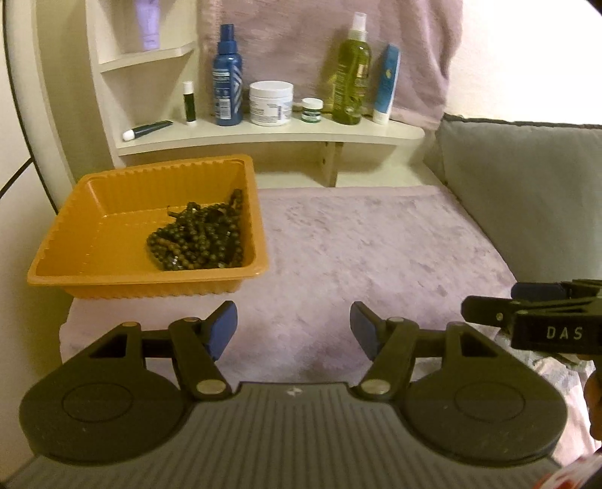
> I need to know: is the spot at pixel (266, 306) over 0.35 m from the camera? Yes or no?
No.
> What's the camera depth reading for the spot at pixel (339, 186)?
The depth is 0.454 m.
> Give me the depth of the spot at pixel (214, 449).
Its depth is about 0.039 m.
